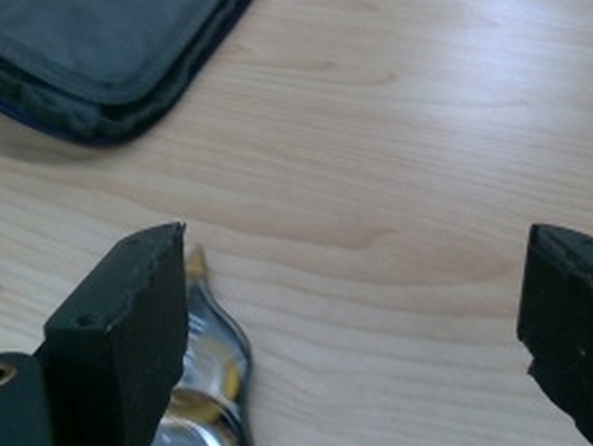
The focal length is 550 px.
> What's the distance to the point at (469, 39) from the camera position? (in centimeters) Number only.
30
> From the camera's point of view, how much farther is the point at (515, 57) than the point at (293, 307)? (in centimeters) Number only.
8
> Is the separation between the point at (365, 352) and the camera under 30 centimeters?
yes
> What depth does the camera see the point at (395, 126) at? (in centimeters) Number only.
26
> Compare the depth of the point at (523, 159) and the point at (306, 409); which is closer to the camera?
point at (306, 409)
